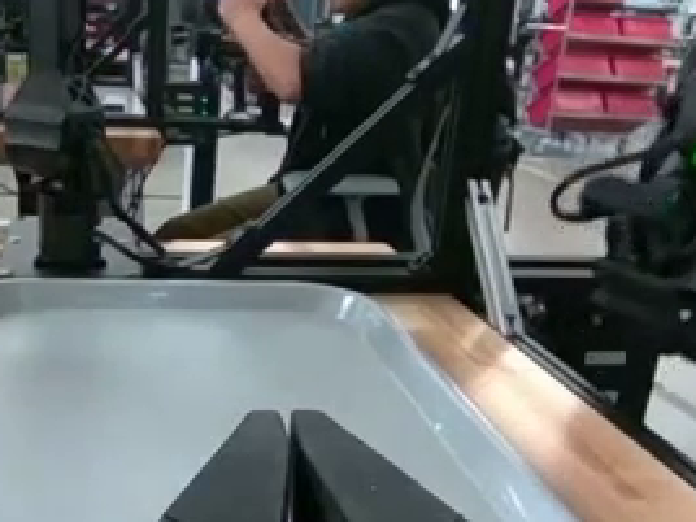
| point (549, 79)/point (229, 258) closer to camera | point (229, 258) |
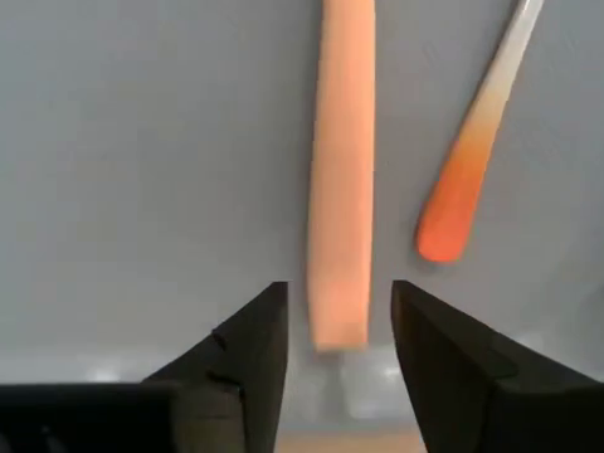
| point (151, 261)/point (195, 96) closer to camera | point (195, 96) |
